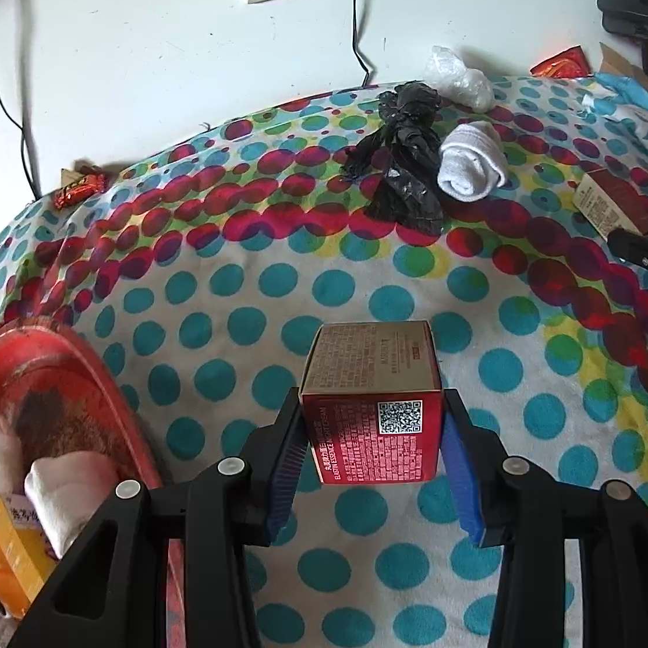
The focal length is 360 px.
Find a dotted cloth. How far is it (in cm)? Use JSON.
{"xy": [236, 319], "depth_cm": 19.8}
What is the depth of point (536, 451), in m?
0.156
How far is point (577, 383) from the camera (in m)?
0.170
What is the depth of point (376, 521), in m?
0.145
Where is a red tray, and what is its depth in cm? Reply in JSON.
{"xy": [80, 347], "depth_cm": 15.0}
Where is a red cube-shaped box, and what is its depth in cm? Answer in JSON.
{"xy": [376, 425], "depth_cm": 10.2}
